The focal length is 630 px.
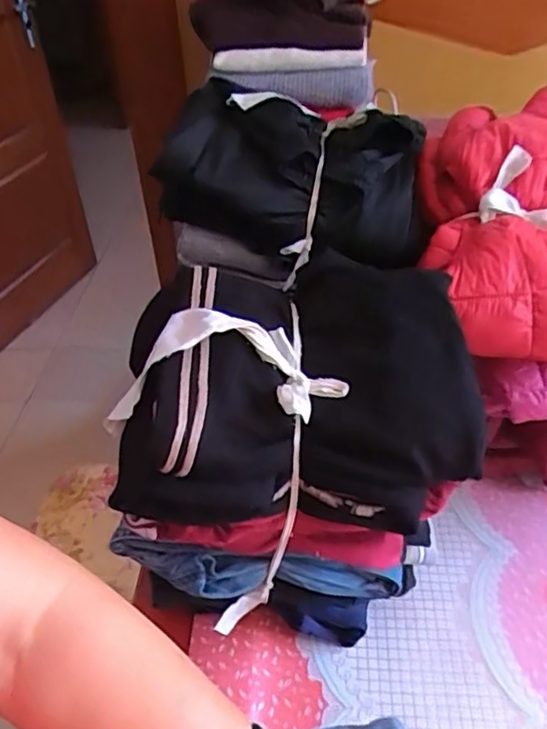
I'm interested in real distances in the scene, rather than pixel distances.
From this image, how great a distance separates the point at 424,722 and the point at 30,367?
6.521 ft

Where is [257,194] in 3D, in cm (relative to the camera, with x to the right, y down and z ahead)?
(-1.6, -17.1, 63.4)

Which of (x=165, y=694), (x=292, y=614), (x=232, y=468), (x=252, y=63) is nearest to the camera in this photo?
(x=165, y=694)

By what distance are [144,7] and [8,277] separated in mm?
1151

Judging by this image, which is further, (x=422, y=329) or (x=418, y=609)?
(x=418, y=609)

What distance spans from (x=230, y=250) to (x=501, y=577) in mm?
457

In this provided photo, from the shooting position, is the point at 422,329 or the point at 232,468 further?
the point at 422,329

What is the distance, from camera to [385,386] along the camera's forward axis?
46.5cm

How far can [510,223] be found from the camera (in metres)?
0.587

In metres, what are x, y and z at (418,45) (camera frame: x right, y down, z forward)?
(0.325, -0.714, 1.418)

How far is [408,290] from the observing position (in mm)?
496

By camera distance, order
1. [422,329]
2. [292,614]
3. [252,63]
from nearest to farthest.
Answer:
[422,329] → [292,614] → [252,63]

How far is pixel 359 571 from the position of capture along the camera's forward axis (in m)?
0.536

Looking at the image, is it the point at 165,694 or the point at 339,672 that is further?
the point at 339,672

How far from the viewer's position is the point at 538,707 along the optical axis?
56.3 cm

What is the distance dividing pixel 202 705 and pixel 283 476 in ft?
0.553

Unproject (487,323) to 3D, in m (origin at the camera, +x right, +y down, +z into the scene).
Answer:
(0.194, -0.037, 0.571)

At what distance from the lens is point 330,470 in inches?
17.55

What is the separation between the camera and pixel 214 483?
1.368 feet

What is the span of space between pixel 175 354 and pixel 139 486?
9.2 centimetres

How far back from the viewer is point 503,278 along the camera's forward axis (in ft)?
1.848

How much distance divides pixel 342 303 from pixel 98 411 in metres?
1.773

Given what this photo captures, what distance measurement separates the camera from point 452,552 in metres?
0.688
